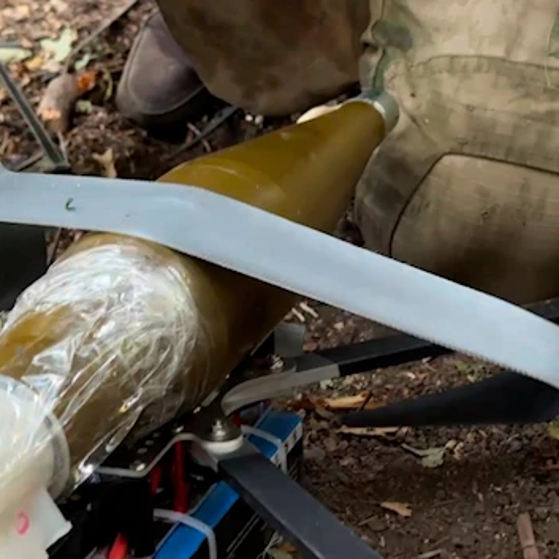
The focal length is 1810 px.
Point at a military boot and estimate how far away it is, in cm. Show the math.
Pixel: (160, 81)
Edge pixels: (144, 22), (173, 127)
Span in the image = √((173 − 144)² + (127 − 22)²) = 109 px
Real span ≈ 9.5 cm
Distance from the camera = focal length × real span ÷ span in the image = 1810 × 9.5 ÷ 109 = 157.8 cm
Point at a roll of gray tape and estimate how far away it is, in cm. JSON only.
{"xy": [222, 238], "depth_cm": 98.5}
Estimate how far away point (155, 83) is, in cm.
156.5
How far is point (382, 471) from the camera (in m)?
1.260
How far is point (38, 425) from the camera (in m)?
0.911
